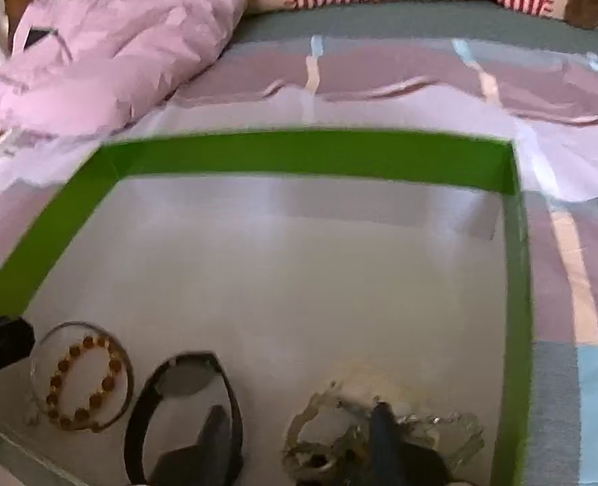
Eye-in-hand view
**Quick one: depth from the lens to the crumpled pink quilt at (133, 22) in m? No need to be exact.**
Depth: 0.49 m.

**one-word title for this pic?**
Accessories

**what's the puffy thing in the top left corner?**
crumpled pink fabric, maybe a quilt

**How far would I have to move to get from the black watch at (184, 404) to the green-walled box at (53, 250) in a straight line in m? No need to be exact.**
Best guess: 0.14 m.

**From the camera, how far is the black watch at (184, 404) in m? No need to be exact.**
Maybe 0.19 m.

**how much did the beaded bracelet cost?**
can't tell from a photo

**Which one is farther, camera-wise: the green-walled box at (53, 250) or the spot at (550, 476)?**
The green-walled box at (53, 250) sits farther back.

